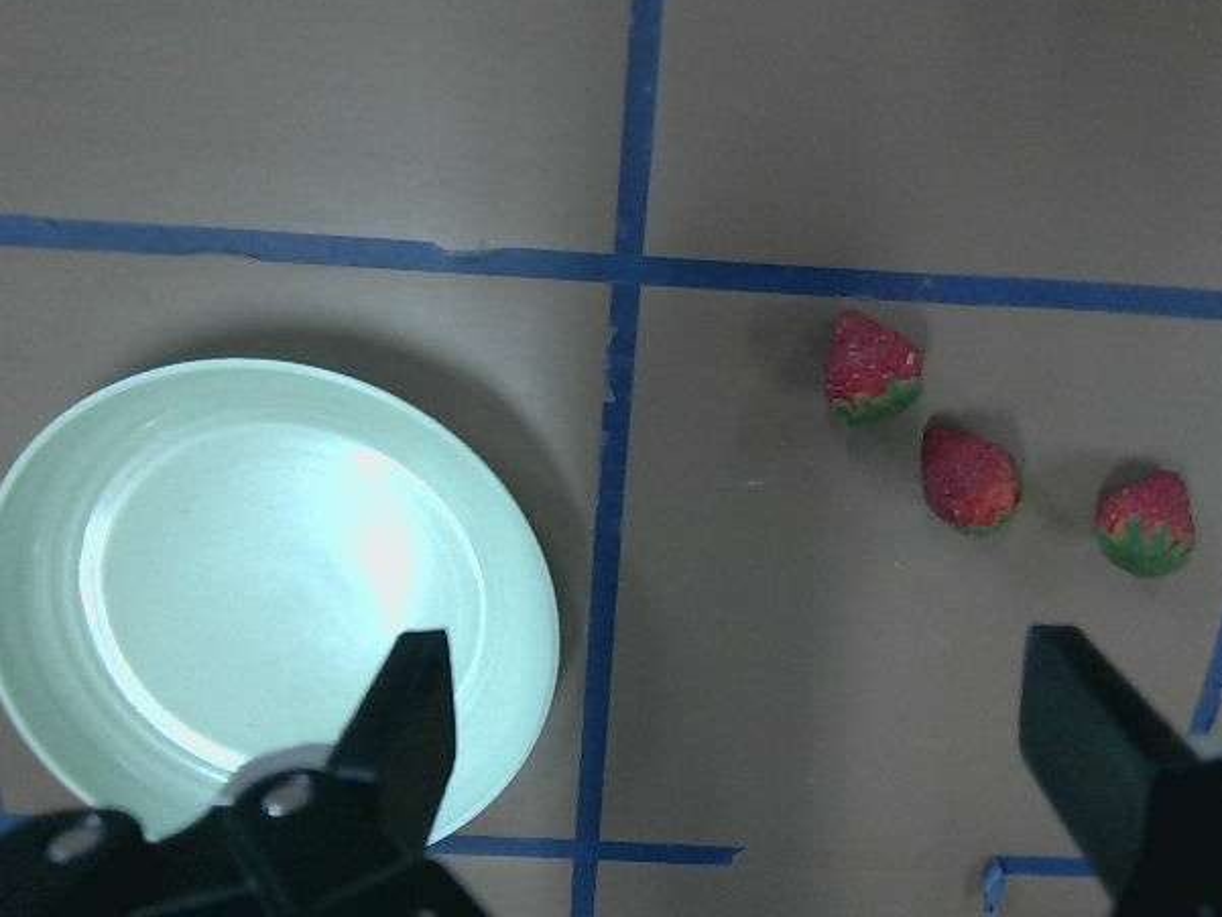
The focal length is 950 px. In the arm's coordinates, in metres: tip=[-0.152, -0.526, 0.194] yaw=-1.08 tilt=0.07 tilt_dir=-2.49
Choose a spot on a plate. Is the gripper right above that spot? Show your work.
Plate: at (228, 529)
Going straight down, the gripper lands at: (705, 402)
Gap right in the picture ≈ -0.167 m
Gap up in the picture ≈ -0.040 m
Picture right, in the arm's axes = (cos(yaw), sin(yaw)) = (cos(-1.08), sin(-1.08)) = (0.471, -0.882)
Picture up, in the arm's axes = (-sin(yaw), cos(yaw)) = (0.882, 0.471)
Move = gap right × picture right + gap up × picture up = -0.167 × (0.471, -0.882) + (-0.040) × (0.882, 0.471) = (-0.114, 0.128) m
New position = tip + move = (-0.152, -0.526) + (-0.114, 0.128) = (-0.266, -0.398) m
Distance to move = √((-0.114)² + 0.128²) = 0.171 m
Lined up (within 0.02 m)? 0.171 ≥ 0.02, so no
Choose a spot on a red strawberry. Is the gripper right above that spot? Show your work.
Red strawberry: at (875, 367)
Going straight down, the gripper lands at: (705, 402)
Gap right in the picture ≈ 0.052 m
Gap up in the picture ≈ 0.017 m
Picture right, in the arm's axes = (cos(yaw), sin(yaw)) = (cos(-1.08), sin(-1.08)) = (0.471, -0.882)
Picture up, in the arm's axes = (-sin(yaw), cos(yaw)) = (0.882, 0.471)
Move = gap right × picture right + gap up × picture up = 0.052 × (0.471, -0.882) + 0.017 × (0.882, 0.471) = (0.039, -0.038) m
New position = tip + move = (-0.152, -0.526) + (0.039, -0.038) = (-0.113, -0.564) m
Distance to move = √(0.039² + (-0.038)²) = 0.054 m
Lined up (within 0.02 m)? 0.054 ≥ 0.02, so no
